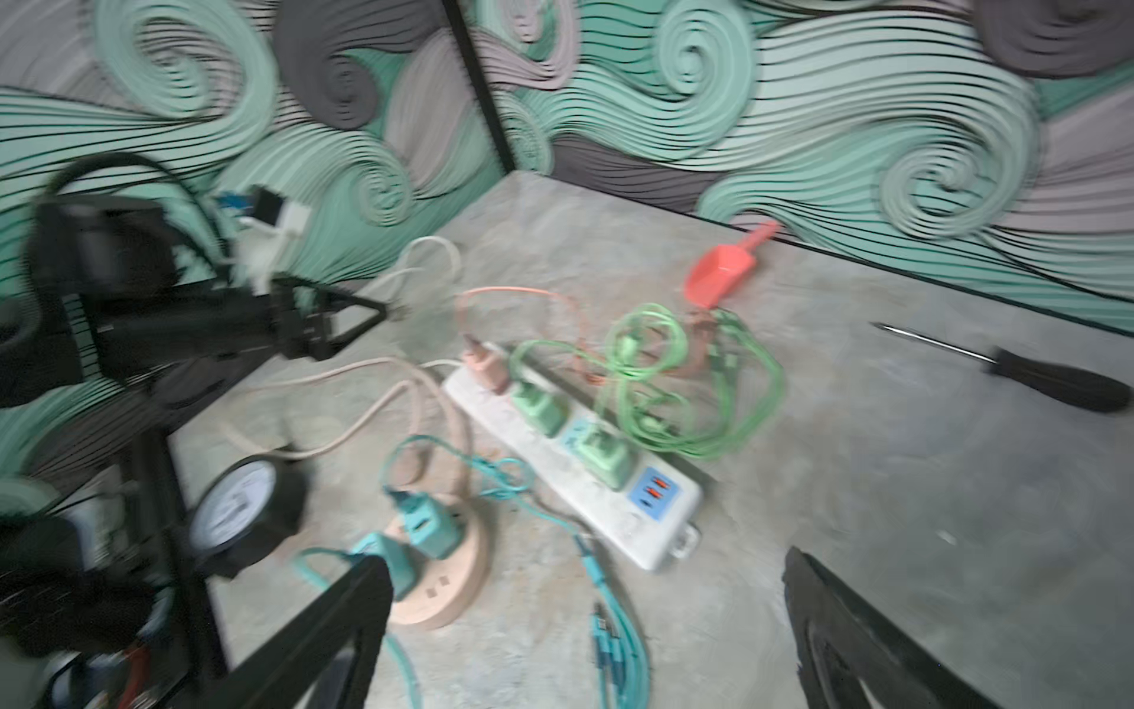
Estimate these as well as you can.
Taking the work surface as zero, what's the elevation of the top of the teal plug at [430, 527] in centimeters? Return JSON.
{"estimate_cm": 7.9}
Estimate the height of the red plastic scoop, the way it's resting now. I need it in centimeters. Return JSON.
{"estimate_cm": 3.2}
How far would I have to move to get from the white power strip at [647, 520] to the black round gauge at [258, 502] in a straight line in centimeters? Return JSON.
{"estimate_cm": 40.7}
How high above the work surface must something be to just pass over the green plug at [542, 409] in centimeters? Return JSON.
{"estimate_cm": 8.2}
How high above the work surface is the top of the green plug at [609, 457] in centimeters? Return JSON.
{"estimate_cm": 7.9}
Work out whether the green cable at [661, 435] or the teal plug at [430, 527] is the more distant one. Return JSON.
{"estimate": "green cable"}
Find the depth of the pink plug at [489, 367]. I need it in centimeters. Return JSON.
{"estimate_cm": 41.0}
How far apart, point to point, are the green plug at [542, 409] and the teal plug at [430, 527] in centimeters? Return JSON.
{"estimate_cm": 12.6}
